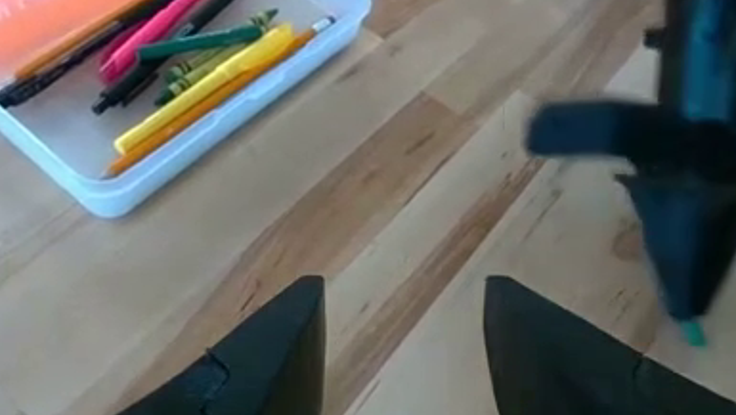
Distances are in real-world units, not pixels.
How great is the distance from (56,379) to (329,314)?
0.121 meters

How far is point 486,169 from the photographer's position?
1.200 ft

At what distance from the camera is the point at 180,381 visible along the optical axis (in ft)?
0.225

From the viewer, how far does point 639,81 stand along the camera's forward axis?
438 millimetres

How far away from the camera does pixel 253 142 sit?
0.345m

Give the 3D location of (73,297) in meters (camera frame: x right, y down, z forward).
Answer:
(-0.134, 0.041, 0.277)

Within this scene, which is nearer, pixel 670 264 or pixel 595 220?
pixel 670 264

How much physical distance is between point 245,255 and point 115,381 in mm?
82

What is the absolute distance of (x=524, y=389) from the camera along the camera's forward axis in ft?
0.283

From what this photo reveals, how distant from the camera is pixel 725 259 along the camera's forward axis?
0.308m

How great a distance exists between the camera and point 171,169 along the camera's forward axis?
1.025 ft

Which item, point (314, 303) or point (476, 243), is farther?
point (476, 243)

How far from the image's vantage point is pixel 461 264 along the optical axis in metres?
0.325

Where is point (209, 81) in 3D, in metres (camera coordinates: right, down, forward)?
(-0.089, -0.071, 0.344)

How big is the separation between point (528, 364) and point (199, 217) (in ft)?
0.827

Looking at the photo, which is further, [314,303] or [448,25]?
[448,25]

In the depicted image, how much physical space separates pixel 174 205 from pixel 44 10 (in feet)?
0.452

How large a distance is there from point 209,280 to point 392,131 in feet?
0.466

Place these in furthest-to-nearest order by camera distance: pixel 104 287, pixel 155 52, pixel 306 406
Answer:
pixel 155 52 > pixel 104 287 > pixel 306 406

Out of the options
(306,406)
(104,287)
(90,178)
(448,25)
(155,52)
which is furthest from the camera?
(448,25)

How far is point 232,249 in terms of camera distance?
0.306 m

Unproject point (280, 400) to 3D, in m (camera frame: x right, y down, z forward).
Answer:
(-0.010, 0.022, 0.069)

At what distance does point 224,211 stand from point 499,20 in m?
0.256
